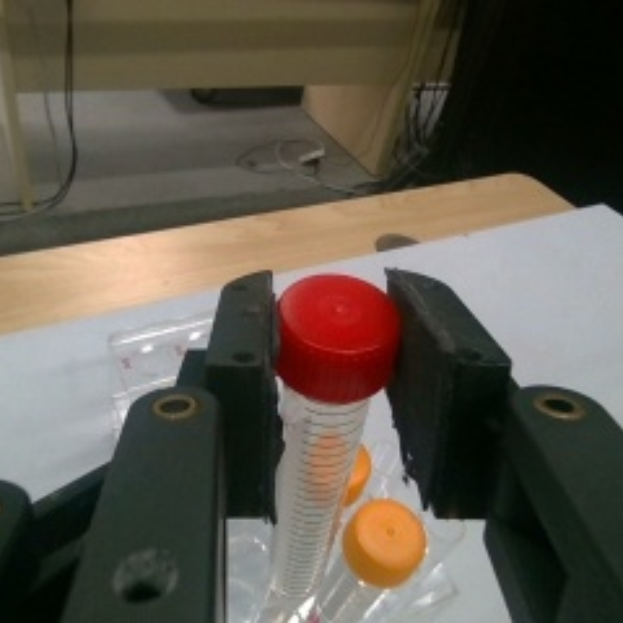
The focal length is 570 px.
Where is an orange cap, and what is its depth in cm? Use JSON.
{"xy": [385, 533], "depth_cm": 14.9}
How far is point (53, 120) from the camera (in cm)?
192.1
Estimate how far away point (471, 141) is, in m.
1.444
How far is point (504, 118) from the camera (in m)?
1.330
